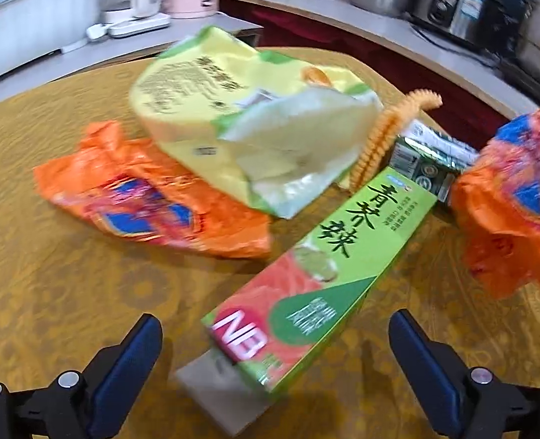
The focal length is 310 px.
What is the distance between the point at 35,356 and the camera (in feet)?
0.375

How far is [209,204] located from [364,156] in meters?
0.095

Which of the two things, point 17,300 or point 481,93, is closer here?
point 17,300

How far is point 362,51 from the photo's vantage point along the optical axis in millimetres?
534

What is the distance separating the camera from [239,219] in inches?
6.64

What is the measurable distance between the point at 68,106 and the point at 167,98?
0.188 meters

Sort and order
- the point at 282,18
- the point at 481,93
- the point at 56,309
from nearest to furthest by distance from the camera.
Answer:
the point at 56,309, the point at 481,93, the point at 282,18

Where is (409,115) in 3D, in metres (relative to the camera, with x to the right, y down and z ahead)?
(0.084, -0.063, 0.165)

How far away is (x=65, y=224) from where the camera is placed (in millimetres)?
170

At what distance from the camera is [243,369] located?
0.104 m

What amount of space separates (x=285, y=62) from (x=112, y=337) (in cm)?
19.3

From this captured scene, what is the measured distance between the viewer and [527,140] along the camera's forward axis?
114 mm

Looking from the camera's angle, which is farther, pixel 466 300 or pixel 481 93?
pixel 481 93

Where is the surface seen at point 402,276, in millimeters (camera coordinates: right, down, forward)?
(77, 33, 166)

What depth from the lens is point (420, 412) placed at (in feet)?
0.380

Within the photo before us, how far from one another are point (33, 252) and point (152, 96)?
0.421 feet

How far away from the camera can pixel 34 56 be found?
0.417 meters

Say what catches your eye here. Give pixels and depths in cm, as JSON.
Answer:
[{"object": "green carton", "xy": [322, 282], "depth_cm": 12.8}]
